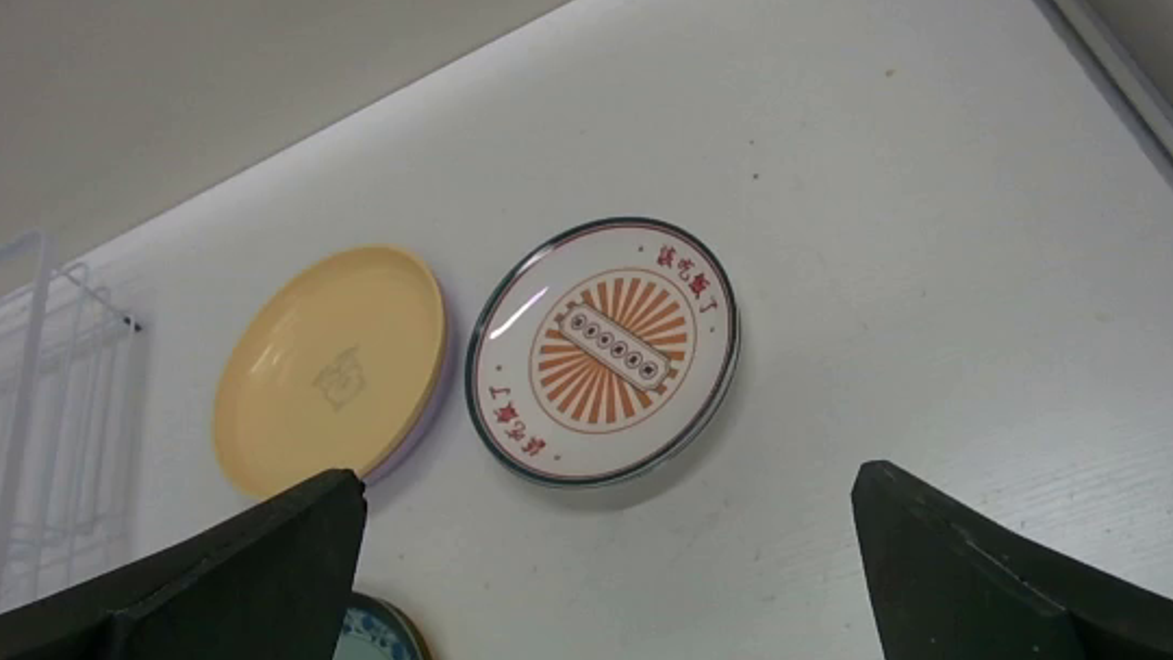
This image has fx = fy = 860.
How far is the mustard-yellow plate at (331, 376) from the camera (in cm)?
60.1
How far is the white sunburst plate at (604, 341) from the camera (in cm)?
51.7
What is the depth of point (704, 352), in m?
0.497
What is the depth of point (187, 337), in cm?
70.0
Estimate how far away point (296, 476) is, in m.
0.584
